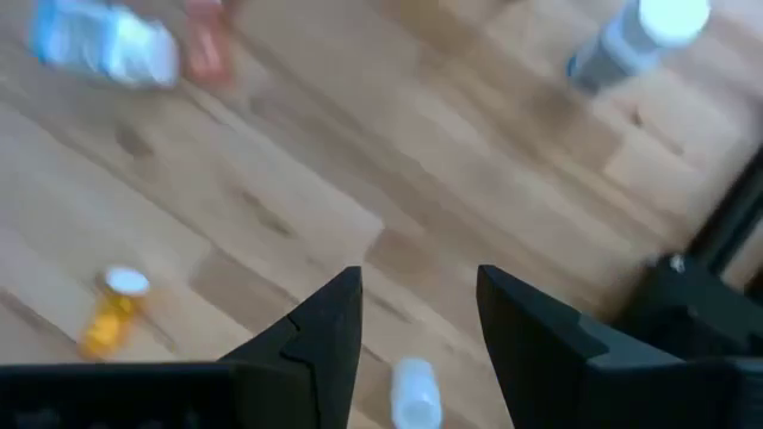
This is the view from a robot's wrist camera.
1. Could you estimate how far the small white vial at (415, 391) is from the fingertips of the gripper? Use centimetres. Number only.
16.3
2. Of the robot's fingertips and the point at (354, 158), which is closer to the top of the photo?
the point at (354, 158)
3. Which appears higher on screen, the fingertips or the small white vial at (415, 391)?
the fingertips
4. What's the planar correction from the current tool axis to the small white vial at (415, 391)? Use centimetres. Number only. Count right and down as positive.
(0.6, 13.4)
